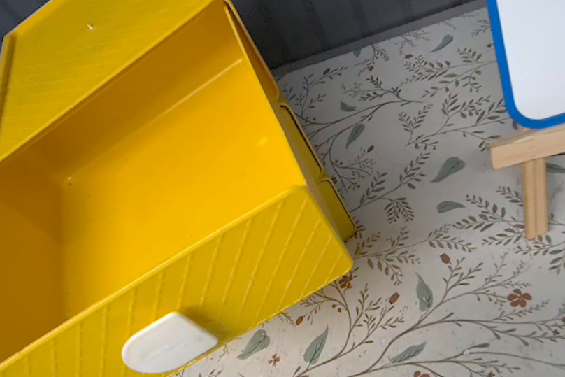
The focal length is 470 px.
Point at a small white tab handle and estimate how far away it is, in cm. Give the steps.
Pixel: (171, 340)
Opposite edges: (128, 367), (199, 325)
Apparent size = √((199 - 128)² + (367 - 325)²) = 82 px
Real size ≈ 3.9 cm
Depth = focal length · real size / apparent size = 470 · 3.9 / 82 = 22.4 cm
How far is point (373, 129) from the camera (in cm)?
49.9
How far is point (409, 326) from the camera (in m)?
0.37
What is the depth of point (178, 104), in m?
0.35
